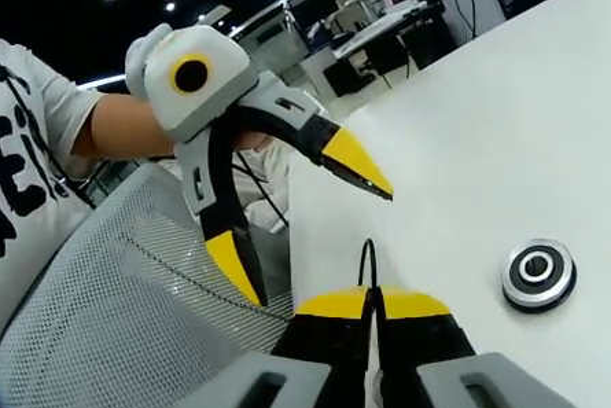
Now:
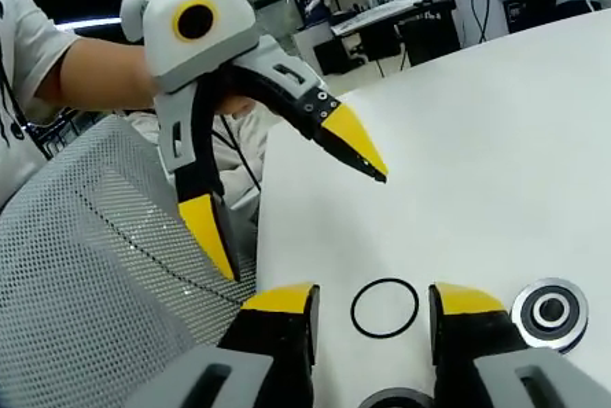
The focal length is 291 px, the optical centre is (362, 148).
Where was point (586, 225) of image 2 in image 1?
[573, 190]
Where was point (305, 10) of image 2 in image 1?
[308, 36]
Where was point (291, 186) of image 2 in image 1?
[315, 202]
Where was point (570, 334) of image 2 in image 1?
[557, 285]
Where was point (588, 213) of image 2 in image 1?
[574, 179]
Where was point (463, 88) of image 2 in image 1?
[458, 88]
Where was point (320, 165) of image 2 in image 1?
[338, 180]
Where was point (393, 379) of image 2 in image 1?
hidden
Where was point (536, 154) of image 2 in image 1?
[524, 135]
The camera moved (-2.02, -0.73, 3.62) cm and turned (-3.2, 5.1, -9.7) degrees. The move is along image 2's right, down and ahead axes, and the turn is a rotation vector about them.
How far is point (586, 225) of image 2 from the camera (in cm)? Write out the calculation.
Match in image 1: (573, 190)
Lens distortion: too large to triangulate
Depth ≈ 14.8 cm
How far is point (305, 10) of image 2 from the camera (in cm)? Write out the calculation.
Match in image 1: (308, 36)
Lens distortion: too large to triangulate
Depth ≈ 334.3 cm
